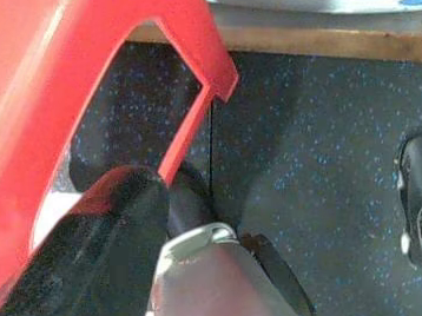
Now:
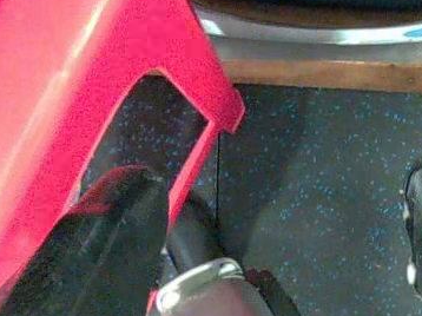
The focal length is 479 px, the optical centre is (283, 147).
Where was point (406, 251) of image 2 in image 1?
[400, 221]
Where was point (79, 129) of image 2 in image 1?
[74, 75]
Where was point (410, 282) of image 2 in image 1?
[404, 251]
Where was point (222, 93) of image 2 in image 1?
[216, 56]
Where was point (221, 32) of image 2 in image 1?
out of view
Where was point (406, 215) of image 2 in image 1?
[400, 185]
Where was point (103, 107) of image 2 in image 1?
[98, 54]
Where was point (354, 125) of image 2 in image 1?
[349, 94]
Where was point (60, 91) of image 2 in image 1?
[54, 30]
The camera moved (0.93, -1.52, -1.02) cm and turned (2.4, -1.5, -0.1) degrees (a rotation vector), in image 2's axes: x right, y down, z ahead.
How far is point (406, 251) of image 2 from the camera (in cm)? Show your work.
Match in image 1: (400, 221)
Lens distortion: small
Without the rotation = (400, 221) rotated by (-2.4, 1.5, 0.1) degrees = (414, 242)
Shift in y = 242 - 251 = -9 px, too small to triangulate
Depth ≈ 70.1 cm
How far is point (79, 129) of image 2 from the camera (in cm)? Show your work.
Match in image 1: (74, 75)
Lens distortion: small
Without the rotation = (74, 75) rotated by (-2.4, 1.5, 0.1) degrees = (90, 96)
Shift in y = 96 - 129 = -33 px
Pixels from centre = 96 - 147 = -51 px
Depth = (focal length × move down - pixels from centre × move ahead) / shift = (479 × (-1.52) - (-51) × (-1.02)) / (-33) = (-728.08 - 52.02) / (-33) = -780.1 / (-33) = 23.6 cm
